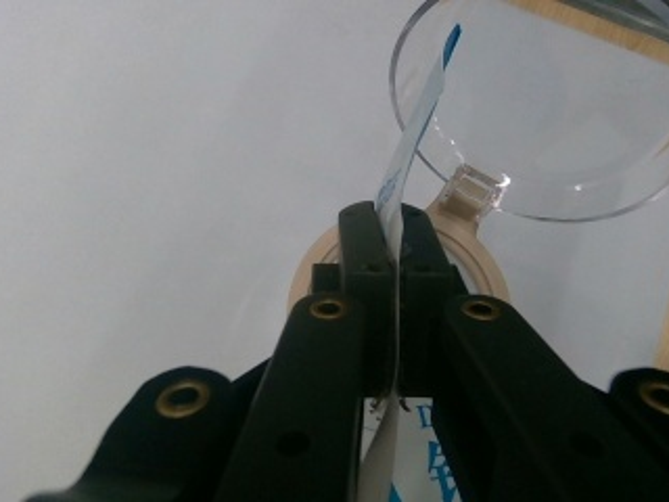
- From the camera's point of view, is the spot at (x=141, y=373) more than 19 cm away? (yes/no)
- yes
